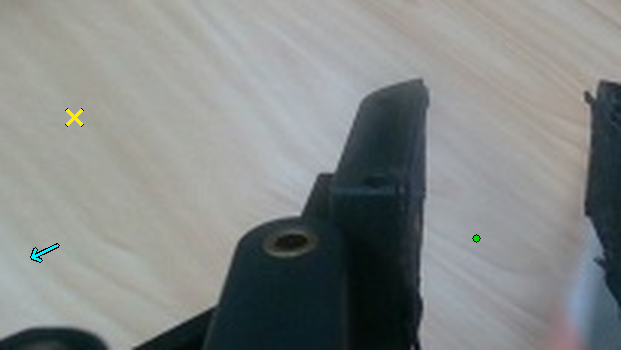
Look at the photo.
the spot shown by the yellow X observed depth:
27.5 centimetres
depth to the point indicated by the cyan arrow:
24.8 centimetres
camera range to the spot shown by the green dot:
23.0 centimetres
